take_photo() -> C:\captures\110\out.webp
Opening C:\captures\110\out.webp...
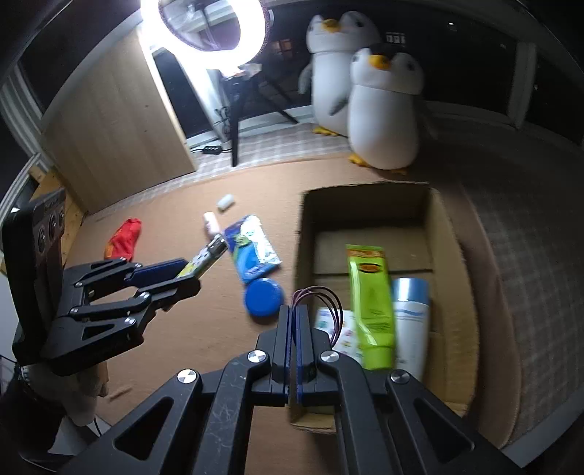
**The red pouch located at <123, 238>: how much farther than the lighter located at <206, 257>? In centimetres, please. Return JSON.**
{"estimate_cm": 20.9}

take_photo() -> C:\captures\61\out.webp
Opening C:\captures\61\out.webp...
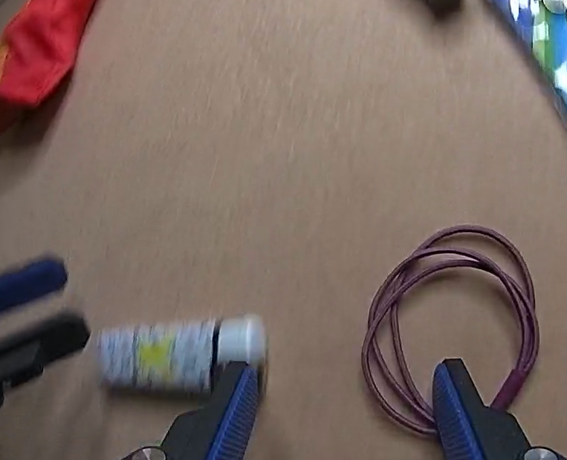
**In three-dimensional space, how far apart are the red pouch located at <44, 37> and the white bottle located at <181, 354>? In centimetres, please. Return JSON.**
{"estimate_cm": 22.6}

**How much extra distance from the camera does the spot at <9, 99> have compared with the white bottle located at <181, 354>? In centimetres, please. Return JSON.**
{"estimate_cm": 9.2}

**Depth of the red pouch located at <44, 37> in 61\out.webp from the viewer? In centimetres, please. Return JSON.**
{"estimate_cm": 24.8}

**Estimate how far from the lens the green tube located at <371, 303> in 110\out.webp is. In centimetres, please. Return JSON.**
{"estimate_cm": 21.5}

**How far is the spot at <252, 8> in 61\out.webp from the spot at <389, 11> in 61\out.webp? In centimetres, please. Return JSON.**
{"estimate_cm": 6.9}

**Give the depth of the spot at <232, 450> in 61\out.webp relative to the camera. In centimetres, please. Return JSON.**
{"estimate_cm": 9.9}

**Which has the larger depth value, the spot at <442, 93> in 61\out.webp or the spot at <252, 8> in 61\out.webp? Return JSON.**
{"estimate": "spot at <252, 8> in 61\\out.webp"}

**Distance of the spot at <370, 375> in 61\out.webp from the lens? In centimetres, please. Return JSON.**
{"estimate_cm": 13.0}

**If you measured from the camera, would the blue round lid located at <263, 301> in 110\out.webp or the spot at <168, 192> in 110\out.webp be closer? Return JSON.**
{"estimate": "blue round lid located at <263, 301> in 110\\out.webp"}

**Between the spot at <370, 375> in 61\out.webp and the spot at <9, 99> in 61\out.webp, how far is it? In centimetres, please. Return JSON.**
{"estimate_cm": 26.7}

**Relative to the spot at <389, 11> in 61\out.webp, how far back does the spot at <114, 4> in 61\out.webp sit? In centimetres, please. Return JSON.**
{"estimate_cm": 11.5}

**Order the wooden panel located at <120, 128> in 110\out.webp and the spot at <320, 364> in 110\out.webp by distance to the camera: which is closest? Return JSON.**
{"estimate": "spot at <320, 364> in 110\\out.webp"}

